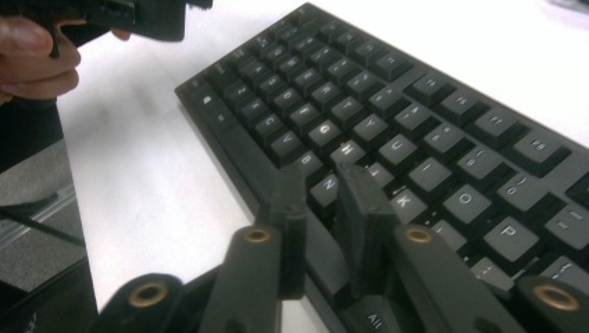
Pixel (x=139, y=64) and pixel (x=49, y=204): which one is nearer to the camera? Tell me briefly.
From the camera's viewpoint, the closer of pixel (x=139, y=64) and pixel (x=49, y=204) is pixel (x=139, y=64).
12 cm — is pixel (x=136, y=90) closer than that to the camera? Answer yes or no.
No.
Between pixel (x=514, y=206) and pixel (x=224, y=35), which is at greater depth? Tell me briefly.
Of the pair pixel (x=514, y=206) and pixel (x=224, y=35), the one farther out is pixel (x=224, y=35).
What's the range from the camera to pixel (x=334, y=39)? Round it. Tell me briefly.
Relative to the camera, pixel (x=334, y=39) sits at a depth of 20 cm.
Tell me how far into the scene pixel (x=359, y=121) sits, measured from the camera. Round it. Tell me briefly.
Pixel (x=359, y=121) is at a depth of 16 cm.
